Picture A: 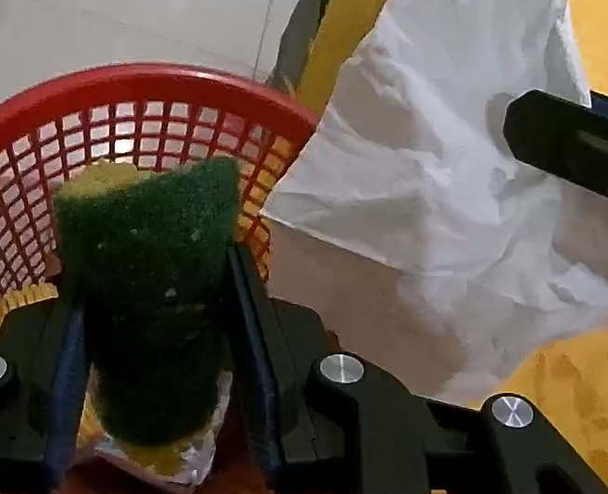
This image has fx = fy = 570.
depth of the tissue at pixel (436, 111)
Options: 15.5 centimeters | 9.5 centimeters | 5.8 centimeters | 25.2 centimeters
15.5 centimeters
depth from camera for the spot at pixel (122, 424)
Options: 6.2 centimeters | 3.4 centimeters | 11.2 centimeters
11.2 centimeters
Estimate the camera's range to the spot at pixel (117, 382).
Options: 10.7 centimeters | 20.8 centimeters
10.7 centimeters
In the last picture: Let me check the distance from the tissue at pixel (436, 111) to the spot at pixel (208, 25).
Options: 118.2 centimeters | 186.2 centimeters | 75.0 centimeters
75.0 centimeters
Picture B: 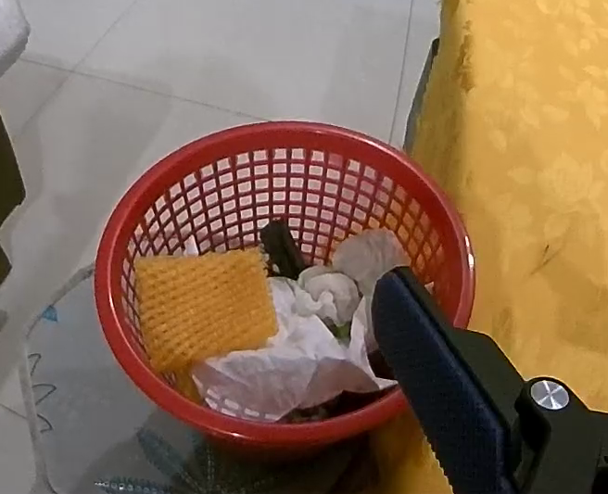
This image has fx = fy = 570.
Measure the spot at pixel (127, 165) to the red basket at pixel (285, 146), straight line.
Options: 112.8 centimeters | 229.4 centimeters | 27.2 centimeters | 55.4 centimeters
55.4 centimeters
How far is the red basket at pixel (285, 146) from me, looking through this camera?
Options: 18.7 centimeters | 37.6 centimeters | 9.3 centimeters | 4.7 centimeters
37.6 centimeters
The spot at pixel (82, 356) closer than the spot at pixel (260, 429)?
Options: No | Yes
No
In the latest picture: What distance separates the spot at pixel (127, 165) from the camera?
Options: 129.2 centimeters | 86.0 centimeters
86.0 centimeters
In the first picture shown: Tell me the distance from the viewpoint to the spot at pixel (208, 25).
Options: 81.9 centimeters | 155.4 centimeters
81.9 centimeters
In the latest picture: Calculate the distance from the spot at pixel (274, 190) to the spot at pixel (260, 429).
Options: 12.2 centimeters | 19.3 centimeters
19.3 centimeters
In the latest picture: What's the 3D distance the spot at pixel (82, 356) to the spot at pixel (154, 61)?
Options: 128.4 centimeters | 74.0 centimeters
74.0 centimeters
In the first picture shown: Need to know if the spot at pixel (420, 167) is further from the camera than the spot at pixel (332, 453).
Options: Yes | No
Yes
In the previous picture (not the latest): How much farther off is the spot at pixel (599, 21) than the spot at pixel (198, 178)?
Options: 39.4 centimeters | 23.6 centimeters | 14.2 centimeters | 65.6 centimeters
39.4 centimeters
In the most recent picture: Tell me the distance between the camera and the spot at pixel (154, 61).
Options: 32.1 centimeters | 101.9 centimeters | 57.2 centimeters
101.9 centimeters
